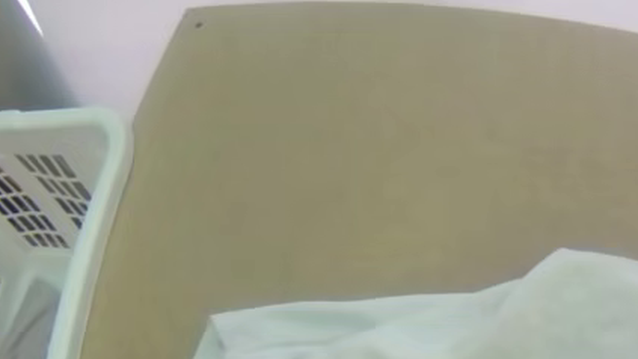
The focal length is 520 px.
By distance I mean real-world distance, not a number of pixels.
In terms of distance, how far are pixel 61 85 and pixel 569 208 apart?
2.866ft

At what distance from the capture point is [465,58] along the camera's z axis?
0.388 m

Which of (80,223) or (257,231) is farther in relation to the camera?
(80,223)

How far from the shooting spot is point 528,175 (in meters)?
0.325

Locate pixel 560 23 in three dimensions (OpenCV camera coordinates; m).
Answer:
(0.197, -0.141, 0.398)

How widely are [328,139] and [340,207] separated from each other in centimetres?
5.5

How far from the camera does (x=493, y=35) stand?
39.8cm

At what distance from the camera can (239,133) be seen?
384 mm

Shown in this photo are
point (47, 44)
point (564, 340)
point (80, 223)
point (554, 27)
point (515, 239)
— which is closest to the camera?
point (564, 340)

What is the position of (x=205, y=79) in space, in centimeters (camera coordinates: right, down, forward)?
(-9.6, -8.4, 42.2)

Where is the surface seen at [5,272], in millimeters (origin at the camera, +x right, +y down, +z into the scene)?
(-453, 105, 634)

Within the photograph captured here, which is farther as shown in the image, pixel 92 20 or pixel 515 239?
pixel 92 20

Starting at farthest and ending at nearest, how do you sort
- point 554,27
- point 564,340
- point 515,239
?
point 554,27 > point 515,239 > point 564,340

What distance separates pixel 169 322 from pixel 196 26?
27.3 cm

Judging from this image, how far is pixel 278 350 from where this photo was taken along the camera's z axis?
0.261 metres

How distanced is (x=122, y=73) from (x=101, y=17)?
12.4cm

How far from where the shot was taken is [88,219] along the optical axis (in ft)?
1.170

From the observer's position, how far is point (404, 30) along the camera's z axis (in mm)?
413

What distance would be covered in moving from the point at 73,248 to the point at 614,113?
616mm

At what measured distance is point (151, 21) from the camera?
68.9cm

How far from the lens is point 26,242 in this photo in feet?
2.065

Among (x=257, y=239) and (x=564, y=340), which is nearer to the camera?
(x=564, y=340)

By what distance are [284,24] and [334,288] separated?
0.798ft
